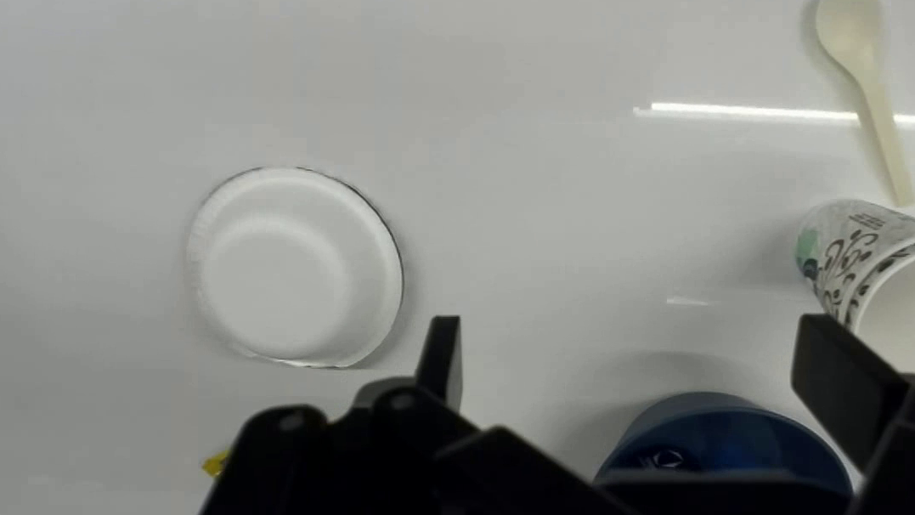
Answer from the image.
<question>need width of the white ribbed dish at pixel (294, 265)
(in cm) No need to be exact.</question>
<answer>I'd estimate 16 cm.</answer>
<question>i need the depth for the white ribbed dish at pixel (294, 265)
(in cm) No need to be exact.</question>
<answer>About 44 cm.</answer>
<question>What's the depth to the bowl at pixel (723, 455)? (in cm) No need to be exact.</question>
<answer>46 cm, roughly.</answer>
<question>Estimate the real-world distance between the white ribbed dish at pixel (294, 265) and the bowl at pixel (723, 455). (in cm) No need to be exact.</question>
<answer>It comes to 34 cm.</answer>
